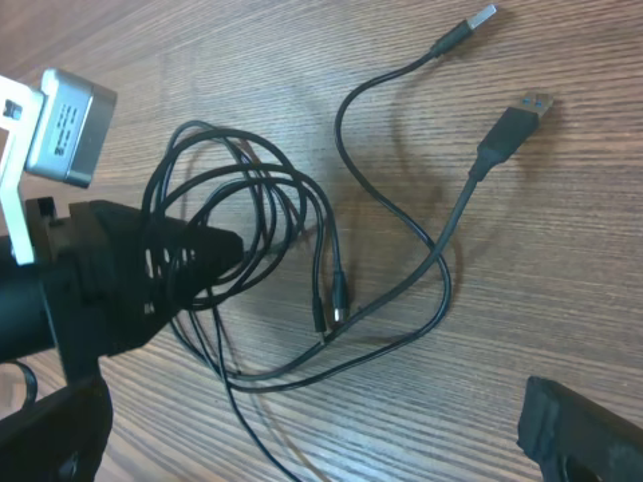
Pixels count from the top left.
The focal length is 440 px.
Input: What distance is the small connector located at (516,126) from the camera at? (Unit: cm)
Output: 18.6 centimeters.
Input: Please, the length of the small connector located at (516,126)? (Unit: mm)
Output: 49 millimeters.
